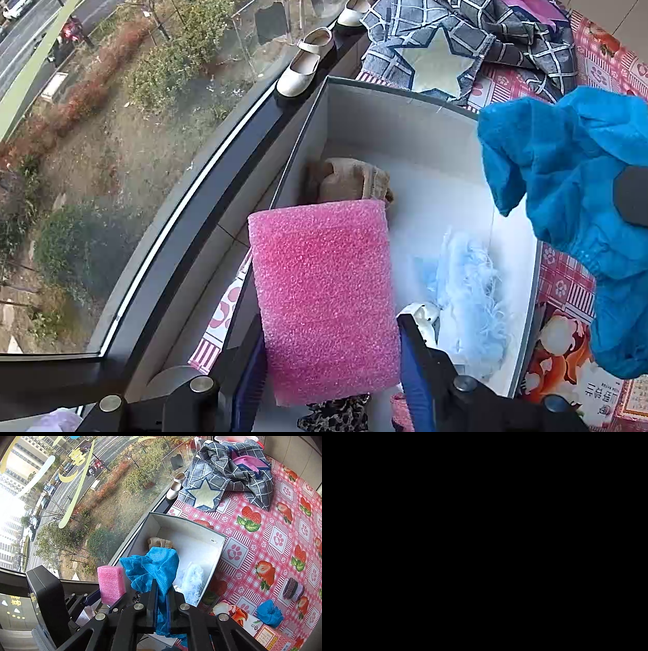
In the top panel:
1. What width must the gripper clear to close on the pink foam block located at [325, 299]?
Looks like 4.4 cm.
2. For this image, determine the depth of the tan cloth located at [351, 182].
The tan cloth located at [351, 182] sits about 25.7 cm away.
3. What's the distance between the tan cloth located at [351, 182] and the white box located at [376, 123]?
Roughly 7.6 cm.
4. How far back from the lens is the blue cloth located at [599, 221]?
7.1 cm, roughly.
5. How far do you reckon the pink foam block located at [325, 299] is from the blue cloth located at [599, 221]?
Straight line: 9.3 cm.
